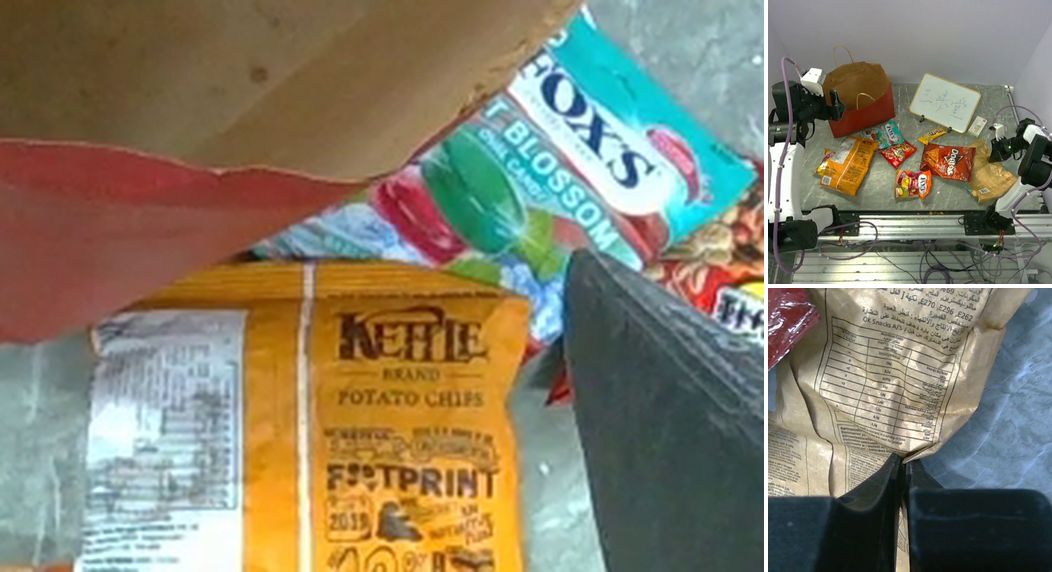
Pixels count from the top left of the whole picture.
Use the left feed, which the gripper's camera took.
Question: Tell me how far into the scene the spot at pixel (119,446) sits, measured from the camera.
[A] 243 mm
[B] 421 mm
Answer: B

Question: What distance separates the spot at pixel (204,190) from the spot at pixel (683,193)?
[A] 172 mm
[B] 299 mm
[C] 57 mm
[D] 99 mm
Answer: B

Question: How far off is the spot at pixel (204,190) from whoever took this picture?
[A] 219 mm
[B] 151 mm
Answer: A

